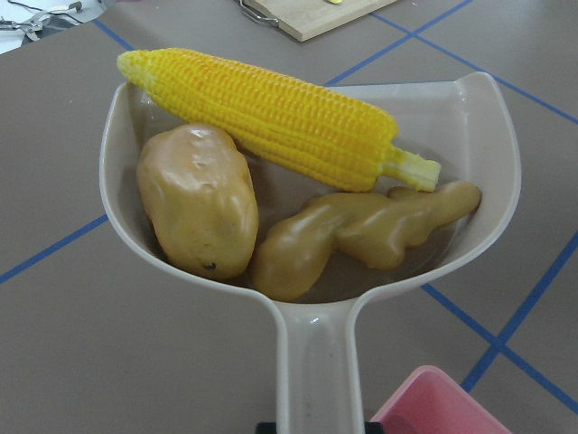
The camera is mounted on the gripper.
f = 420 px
- camera depth of the spot at pixel (168,330): 0.41m
- estimated depth of the spot at pixel (232,266): 0.19m
- the spot at pixel (168,330) ↔ the spot at pixel (508,314) distance: 0.35m
- the spot at pixel (194,204) distance from viewpoint: 0.18m
- the spot at pixel (508,314) z-depth: 0.43m
- the spot at pixel (43,362) range from camera: 0.39m
